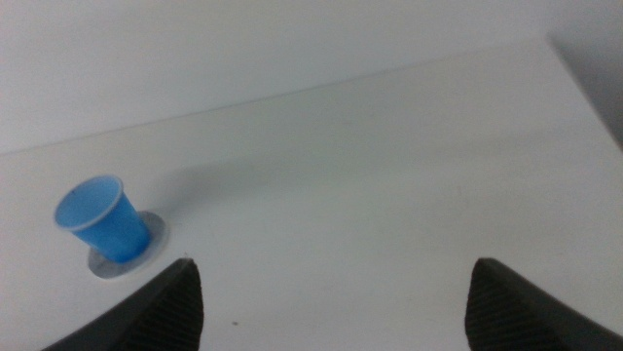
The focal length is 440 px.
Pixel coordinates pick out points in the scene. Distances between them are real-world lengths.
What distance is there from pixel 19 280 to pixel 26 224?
0.102 metres

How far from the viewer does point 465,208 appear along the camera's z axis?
0.409 m

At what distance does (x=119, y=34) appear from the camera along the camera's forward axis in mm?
564

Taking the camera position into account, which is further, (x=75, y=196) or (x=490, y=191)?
(x=75, y=196)

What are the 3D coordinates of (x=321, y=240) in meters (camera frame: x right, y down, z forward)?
(0.016, 0.061, 0.426)

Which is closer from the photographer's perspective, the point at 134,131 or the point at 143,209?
the point at 143,209

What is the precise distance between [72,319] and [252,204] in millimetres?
212

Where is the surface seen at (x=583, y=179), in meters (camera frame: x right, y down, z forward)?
(0.249, 0.002, 0.395)

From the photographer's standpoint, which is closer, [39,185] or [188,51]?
[188,51]

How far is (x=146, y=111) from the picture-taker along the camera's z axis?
25.68 inches

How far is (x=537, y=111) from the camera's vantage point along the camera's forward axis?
0.472 meters

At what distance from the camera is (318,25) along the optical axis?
1.815 feet

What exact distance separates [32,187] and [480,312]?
688 mm

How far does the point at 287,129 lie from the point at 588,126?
0.331 metres

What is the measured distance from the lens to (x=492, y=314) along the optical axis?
104 millimetres

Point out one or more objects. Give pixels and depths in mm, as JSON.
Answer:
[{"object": "mat", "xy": [154, 234], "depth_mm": 492}]

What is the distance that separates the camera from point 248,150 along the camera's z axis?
1.839ft

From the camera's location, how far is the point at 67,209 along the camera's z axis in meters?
0.445
